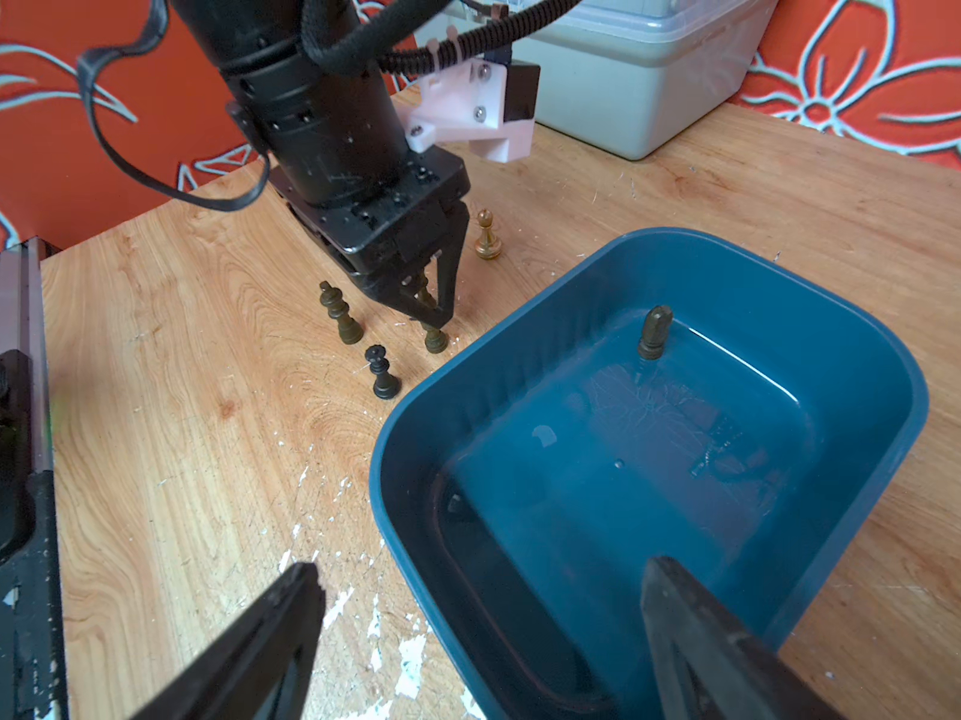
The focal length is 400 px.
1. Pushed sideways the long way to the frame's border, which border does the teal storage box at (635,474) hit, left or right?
left
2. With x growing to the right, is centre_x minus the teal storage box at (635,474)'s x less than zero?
yes
